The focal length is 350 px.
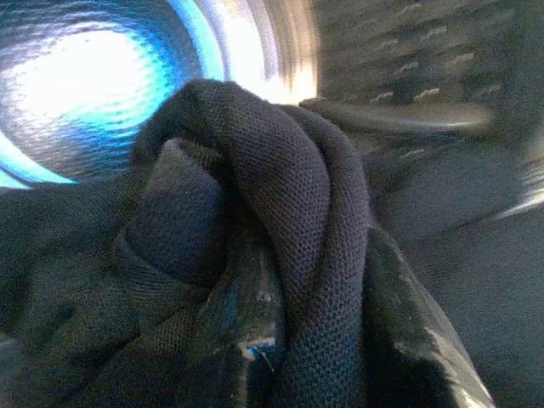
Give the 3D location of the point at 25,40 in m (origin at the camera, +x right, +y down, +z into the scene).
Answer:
(-0.304, -0.199, 0.422)

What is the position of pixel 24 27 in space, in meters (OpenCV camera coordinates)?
(-0.303, -0.212, 0.418)

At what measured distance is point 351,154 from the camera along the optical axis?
7.8cm

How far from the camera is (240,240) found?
0.246ft

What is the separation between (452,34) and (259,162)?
0.37m

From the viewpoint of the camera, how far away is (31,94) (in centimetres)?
43.9

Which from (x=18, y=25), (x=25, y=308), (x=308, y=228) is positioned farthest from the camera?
(x=18, y=25)

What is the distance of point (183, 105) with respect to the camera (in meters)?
0.09

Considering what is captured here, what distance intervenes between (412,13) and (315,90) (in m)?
0.19

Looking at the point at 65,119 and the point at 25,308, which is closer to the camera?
the point at 25,308

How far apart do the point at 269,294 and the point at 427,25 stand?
0.41 m

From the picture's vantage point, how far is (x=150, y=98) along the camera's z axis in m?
0.51

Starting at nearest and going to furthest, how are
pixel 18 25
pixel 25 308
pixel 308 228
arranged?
1. pixel 308 228
2. pixel 25 308
3. pixel 18 25

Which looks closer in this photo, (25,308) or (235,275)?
(235,275)

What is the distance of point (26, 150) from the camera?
0.45 m

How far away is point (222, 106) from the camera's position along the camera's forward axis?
78mm

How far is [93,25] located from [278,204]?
1.666ft

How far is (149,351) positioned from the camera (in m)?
0.08

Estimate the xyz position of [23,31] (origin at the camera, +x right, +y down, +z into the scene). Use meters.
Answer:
(-0.305, -0.208, 0.419)

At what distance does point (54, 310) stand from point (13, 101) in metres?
0.46

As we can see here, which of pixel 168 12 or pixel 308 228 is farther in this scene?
pixel 168 12

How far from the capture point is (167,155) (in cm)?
8.3

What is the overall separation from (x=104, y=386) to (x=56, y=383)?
1.7cm
